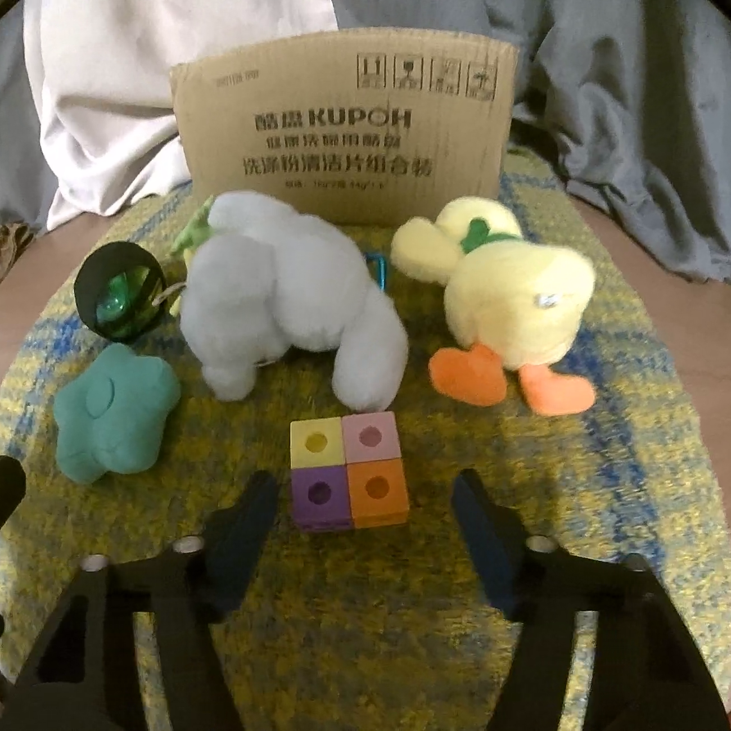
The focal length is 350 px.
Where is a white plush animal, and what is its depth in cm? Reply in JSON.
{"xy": [275, 278], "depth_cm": 13.0}
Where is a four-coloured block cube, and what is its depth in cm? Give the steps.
Position in the image: (347, 481)
Edges: (291, 477), (402, 467)
Apparent size = √((402 − 291)² + (477 − 467)²) = 111 px
Real size ≈ 3.9 cm
Depth = focal length × real size ÷ apparent size = 350 × 3.9 ÷ 111 = 12.3 cm
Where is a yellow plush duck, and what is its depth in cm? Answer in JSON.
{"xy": [516, 298], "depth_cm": 11.8}
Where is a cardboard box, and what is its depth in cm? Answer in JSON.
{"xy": [366, 125], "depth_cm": 17.3}
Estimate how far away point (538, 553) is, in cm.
6.7
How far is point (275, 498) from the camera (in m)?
0.109
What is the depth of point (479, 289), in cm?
12.8
